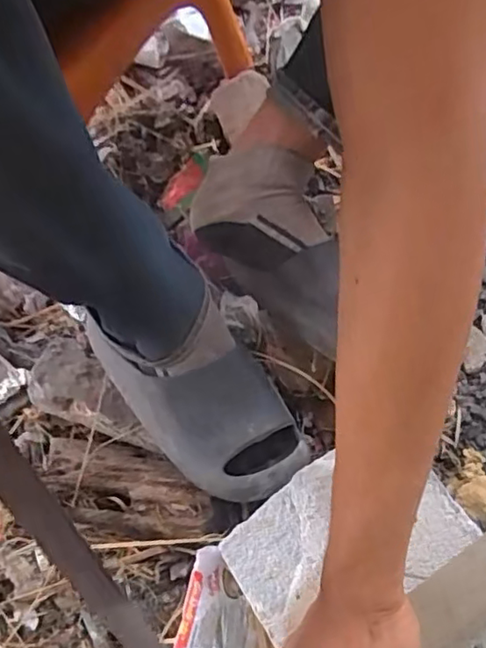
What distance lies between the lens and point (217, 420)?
564 millimetres

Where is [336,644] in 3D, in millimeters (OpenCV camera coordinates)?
(63, 216, 342)

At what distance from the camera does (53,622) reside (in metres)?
0.545

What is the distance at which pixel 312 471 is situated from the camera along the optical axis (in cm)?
49.0

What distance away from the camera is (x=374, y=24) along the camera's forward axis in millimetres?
262

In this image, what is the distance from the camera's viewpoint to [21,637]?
53.6 cm

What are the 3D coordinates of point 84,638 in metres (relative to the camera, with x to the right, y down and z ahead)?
(-0.156, 0.313, 0.531)

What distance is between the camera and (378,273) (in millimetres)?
294

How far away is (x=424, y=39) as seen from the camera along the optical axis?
0.259 m

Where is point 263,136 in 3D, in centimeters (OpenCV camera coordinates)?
(2.7, -15.2, 58.9)

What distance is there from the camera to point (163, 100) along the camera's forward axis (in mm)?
784

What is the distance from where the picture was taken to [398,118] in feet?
0.890
